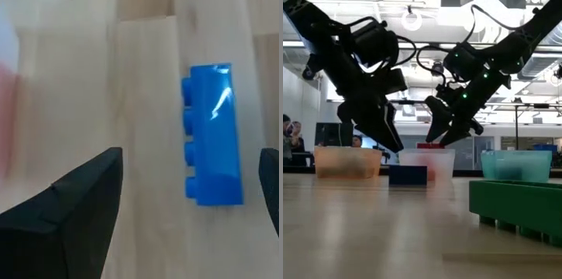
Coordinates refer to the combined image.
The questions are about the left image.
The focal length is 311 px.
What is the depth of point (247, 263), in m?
0.153
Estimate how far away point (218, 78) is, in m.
0.145
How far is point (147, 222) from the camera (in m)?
0.163
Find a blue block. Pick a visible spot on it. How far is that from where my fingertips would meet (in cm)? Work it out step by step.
Where the fingertips would meet: pixel (197, 163), depth ~ 11.0 cm
Blue block: pixel (213, 135), depth ~ 13.8 cm
Ahead = object depth - fingertip depth = 13.8 - 11.0 = 2.8 cm
Right of the fingertips ~ 1.0 cm
Down from the fingertips ~ -0.8 cm
Straight-line distance = sqrt(ahead**2 + right**2 + down**2) = sqrt(2.8**2 + 1.0**2 + (-0.8)**2) = 3.1 cm
